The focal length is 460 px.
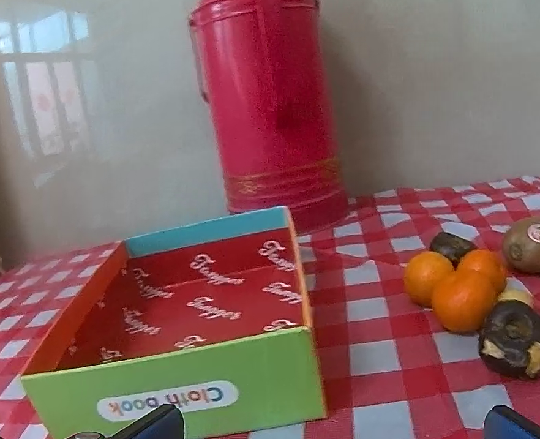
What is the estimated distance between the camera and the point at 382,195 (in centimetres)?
59.5

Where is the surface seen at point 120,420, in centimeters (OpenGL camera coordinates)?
(-8.2, -10.2, -21.7)

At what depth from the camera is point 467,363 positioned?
0.778ft

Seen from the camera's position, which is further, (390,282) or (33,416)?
(390,282)

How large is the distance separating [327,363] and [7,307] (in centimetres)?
43.8

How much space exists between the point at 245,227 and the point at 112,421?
0.239 m

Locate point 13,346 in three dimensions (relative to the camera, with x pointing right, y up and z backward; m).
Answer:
(-0.257, -0.111, -0.389)

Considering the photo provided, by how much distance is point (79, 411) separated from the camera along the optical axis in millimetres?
214

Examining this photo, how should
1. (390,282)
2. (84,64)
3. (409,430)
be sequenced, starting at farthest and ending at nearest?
1. (84,64)
2. (390,282)
3. (409,430)

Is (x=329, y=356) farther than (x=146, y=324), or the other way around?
(x=146, y=324)

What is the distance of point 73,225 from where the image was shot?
28.23 inches

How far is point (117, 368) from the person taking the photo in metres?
0.206

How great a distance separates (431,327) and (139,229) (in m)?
0.528

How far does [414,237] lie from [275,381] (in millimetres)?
284

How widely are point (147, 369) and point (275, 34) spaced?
1.152 feet

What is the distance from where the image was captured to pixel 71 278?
0.552 metres

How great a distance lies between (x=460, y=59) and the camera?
0.581 metres

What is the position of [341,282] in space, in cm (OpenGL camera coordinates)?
(6.0, -5.3, -38.1)

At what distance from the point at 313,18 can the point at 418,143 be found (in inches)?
9.38

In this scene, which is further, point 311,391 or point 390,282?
point 390,282

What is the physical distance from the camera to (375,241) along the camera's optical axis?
1.495ft

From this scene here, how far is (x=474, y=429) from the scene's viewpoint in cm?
18.6

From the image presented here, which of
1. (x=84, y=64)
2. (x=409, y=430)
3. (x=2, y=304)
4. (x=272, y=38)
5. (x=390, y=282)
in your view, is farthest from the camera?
(x=84, y=64)
